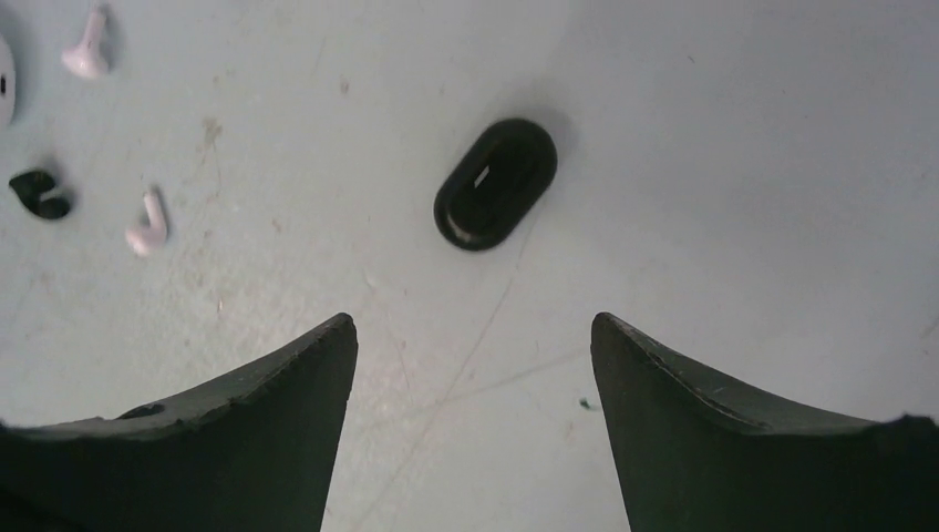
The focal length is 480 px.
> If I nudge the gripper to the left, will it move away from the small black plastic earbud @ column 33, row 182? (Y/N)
N
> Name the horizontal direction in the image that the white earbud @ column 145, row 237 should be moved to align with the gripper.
right
